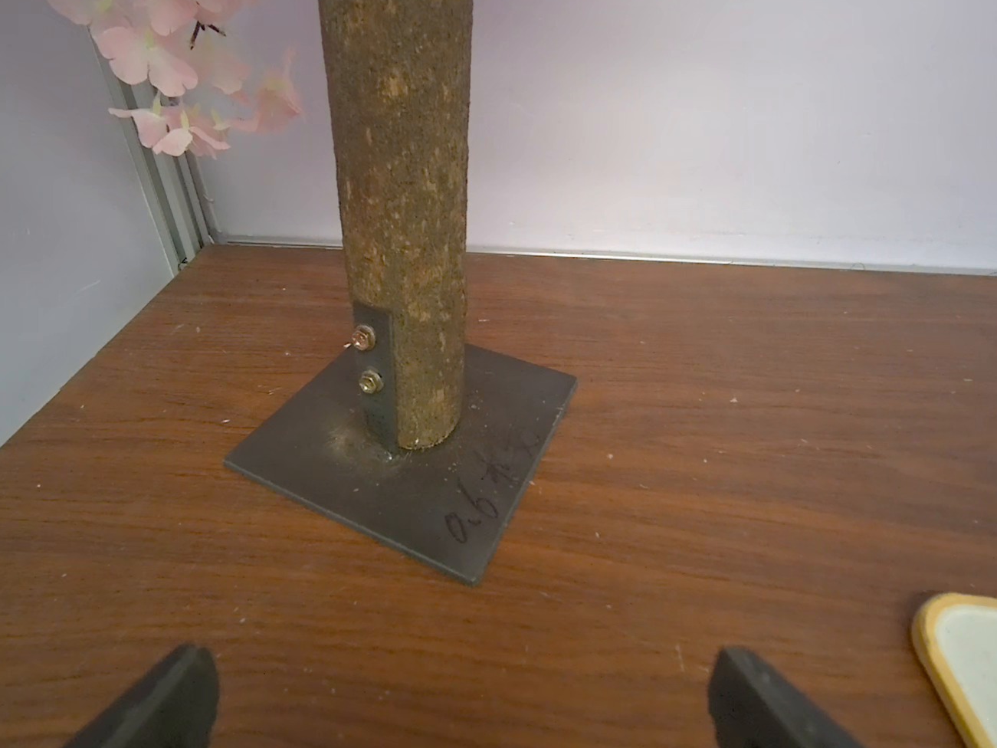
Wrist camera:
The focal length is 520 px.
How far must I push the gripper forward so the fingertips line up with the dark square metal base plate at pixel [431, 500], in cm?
11.6 cm
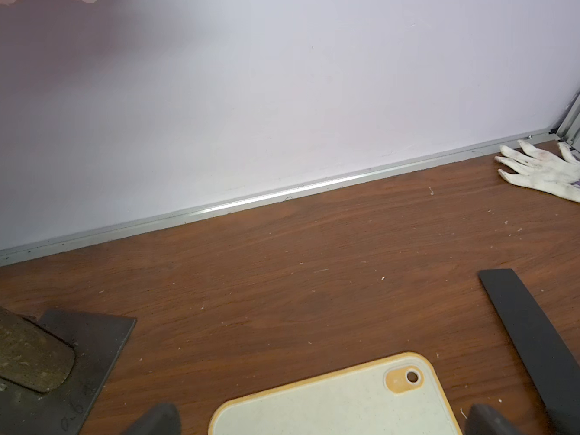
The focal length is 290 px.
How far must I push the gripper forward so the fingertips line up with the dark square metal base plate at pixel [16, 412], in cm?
14.8 cm
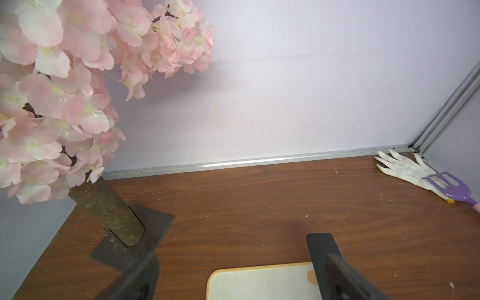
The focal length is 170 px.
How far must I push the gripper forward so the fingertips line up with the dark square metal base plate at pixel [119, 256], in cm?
17.9 cm
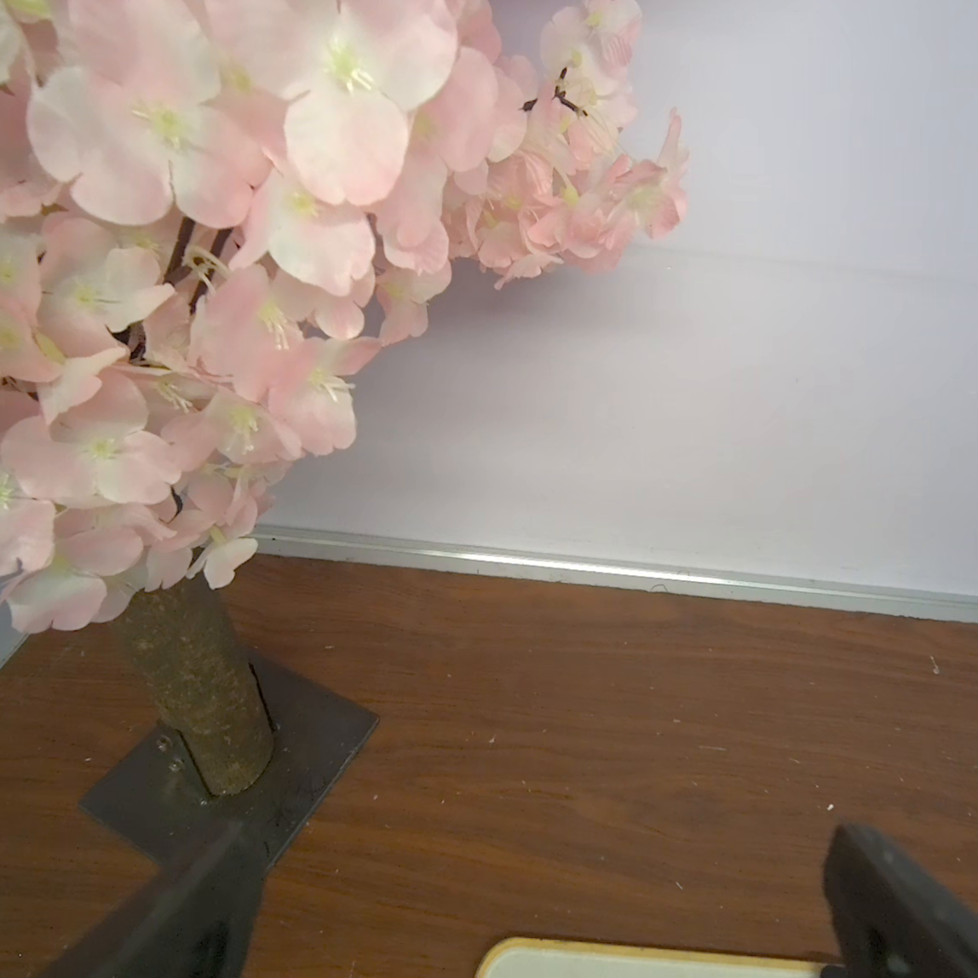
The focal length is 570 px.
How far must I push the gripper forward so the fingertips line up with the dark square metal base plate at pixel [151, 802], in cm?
19.0 cm
